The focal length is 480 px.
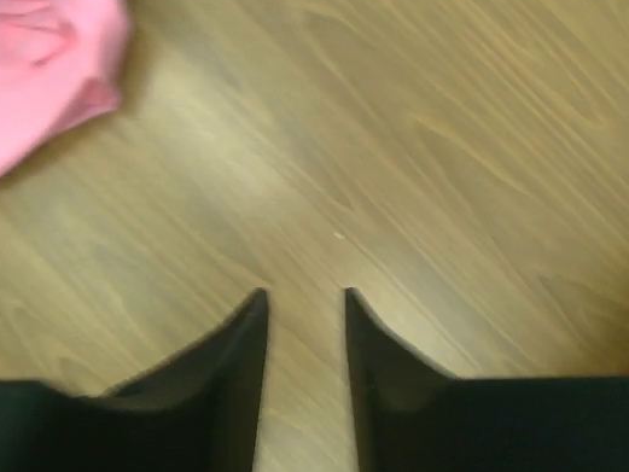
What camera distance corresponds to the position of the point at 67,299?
315 mm

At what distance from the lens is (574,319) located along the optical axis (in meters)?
0.315

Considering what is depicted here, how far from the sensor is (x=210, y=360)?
0.299 ft

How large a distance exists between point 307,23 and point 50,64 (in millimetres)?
169

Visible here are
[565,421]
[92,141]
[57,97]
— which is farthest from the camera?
[92,141]

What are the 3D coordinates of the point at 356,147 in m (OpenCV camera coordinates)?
(0.029, -0.060, 0.322)

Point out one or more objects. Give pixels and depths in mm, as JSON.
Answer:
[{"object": "pink t-shirt", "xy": [18, 53], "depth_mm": 296}]

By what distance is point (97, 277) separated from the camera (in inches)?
12.43

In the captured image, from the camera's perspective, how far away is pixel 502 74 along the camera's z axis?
1.066 feet

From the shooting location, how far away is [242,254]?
12.48 inches

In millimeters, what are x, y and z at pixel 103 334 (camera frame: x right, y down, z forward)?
(-139, 65, 313)

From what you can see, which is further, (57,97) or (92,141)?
(92,141)

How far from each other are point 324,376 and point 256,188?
13.2cm

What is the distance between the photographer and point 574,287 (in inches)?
12.45

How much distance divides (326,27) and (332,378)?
23.9 centimetres

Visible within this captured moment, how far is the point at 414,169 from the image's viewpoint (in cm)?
32.1

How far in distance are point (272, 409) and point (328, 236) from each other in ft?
0.395
